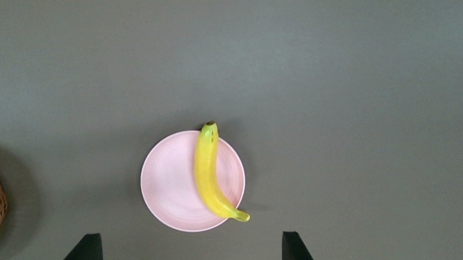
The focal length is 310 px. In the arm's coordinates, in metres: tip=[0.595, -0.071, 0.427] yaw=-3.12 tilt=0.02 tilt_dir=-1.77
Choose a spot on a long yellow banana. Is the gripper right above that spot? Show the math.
Long yellow banana: pixel (213, 197)
Going straight down, the gripper lands at: (203, 140)
Gap right in the image ≈ 0.015 m
Gap up in the image ≈ -0.106 m
Image right, in the arm's axes = (cos(yaw), sin(yaw)) = (cos(-3.12), sin(-3.12)) = (-1.000, -0.022)
Image up, in the arm's axes = (-sin(yaw), cos(yaw)) = (0.022, -1.000)
Move = gap right × image right + gap up × image up = 0.015 × (-1.000, -0.022) + (-0.106) × (0.022, -1.000) = (-0.017, 0.106) m
New position = tip + move = (0.595, -0.071) + (-0.017, 0.106) = (0.578, 0.035) m
Length of the move = √((-0.017)² + 0.106²) = 0.107 m
Lined up (within 0.02 m)? 0.107 ≥ 0.02, so no
